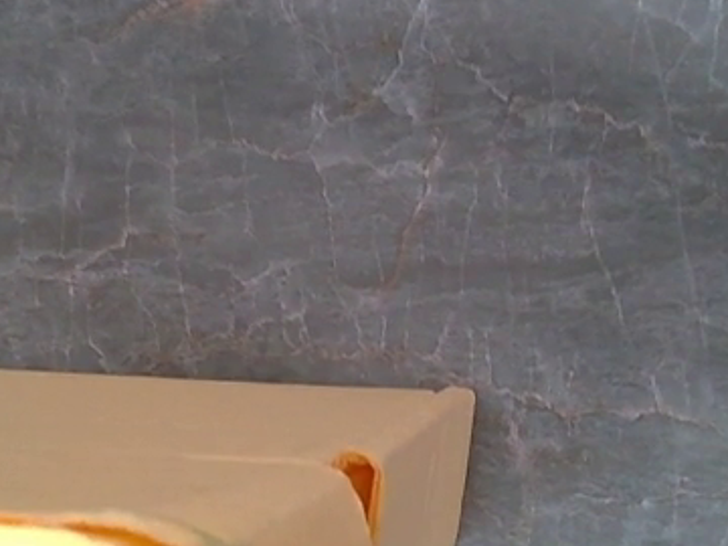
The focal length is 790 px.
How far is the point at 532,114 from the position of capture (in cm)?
20.1

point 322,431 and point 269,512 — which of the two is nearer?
point 269,512

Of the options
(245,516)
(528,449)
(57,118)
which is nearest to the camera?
(245,516)

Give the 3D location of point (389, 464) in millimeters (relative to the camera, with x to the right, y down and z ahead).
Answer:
(4, 29, 120)

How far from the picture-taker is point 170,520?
3.39 inches

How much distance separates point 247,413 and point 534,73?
0.110 m

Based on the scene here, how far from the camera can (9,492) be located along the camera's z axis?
9.9 centimetres

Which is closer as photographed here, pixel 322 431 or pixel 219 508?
pixel 219 508

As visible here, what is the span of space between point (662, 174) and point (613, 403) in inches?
2.13

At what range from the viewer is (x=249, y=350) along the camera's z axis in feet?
0.690

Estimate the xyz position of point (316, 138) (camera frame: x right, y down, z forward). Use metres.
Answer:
(-0.013, -0.036, 0.214)

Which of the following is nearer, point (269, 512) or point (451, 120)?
point (269, 512)

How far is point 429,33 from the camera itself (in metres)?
0.211

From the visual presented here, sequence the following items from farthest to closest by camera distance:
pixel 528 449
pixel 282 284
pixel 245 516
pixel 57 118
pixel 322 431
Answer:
pixel 57 118 → pixel 282 284 → pixel 528 449 → pixel 322 431 → pixel 245 516

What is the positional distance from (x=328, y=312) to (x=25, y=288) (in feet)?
0.314

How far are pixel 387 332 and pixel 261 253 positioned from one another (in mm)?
41

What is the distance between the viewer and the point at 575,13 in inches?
7.97

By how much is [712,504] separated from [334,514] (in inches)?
4.65

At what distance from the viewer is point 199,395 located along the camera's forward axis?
18.1cm

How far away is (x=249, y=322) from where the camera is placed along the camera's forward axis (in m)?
0.211

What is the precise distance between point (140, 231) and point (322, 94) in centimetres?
6.4

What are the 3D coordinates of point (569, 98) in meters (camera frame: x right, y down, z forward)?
(0.049, -0.042, 0.200)

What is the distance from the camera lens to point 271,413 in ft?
0.515
